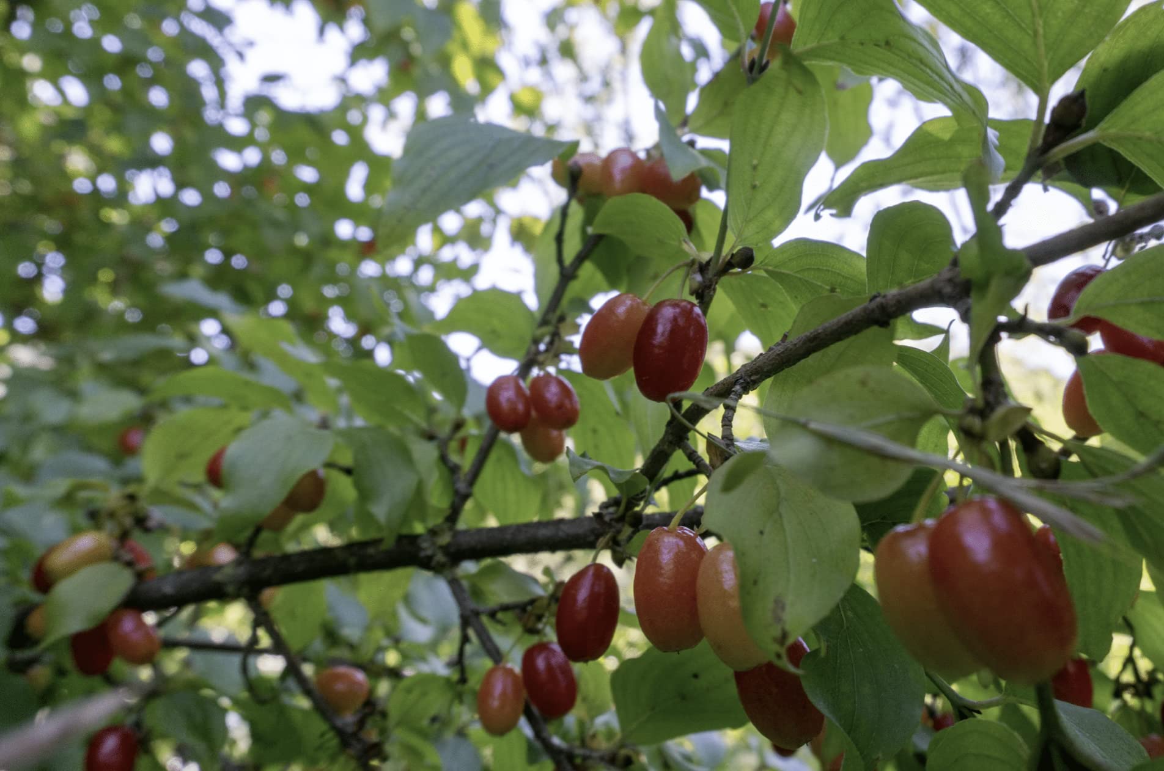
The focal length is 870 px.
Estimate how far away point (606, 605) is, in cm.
16.3
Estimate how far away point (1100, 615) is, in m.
0.145
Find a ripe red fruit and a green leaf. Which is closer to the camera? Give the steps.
Ripe red fruit: at (1001, 590), depth ≈ 9.3 cm
Green leaf: at (782, 550), depth ≈ 11.6 cm
Depths: 9.3 < 11.6
Closer to the camera: ripe red fruit
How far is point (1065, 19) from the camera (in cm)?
13.2
